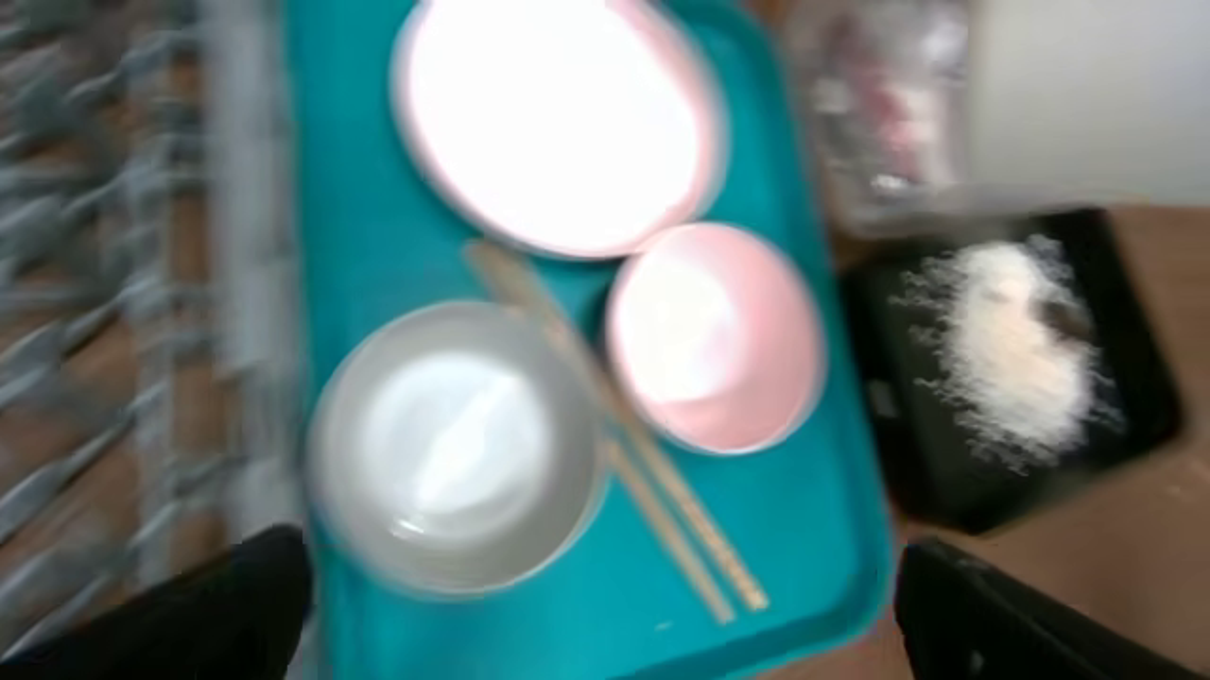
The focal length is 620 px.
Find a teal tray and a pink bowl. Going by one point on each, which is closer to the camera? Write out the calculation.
Teal tray: pixel (607, 620), depth: about 30.4 cm
Pink bowl: pixel (711, 318), depth: about 33.9 cm
Depths: 30.4 < 33.9
Closer to the camera: teal tray
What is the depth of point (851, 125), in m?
0.42
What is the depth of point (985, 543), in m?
0.41
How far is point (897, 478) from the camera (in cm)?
38.0
